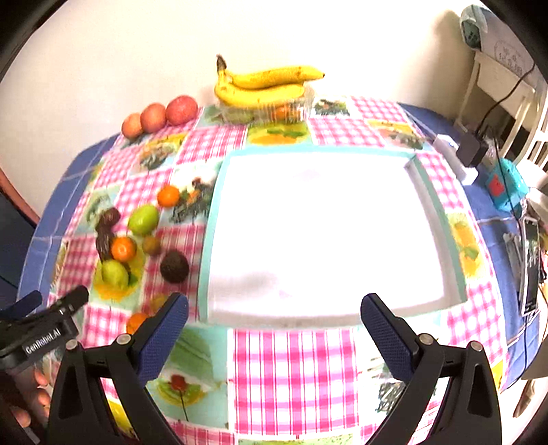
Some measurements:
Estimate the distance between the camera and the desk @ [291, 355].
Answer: ~17.8 cm
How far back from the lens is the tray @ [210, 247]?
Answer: ~22.1 cm
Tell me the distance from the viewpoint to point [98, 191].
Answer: ~33.3 cm
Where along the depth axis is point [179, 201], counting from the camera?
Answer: ~28.8 cm
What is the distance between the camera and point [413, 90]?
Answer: ~37.3 cm
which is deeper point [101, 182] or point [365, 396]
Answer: Point [101, 182]
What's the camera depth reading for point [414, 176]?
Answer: ~26.2 cm
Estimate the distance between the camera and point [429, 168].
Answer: ~27.4 cm
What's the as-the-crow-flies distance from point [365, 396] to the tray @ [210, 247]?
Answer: ~22.8 cm
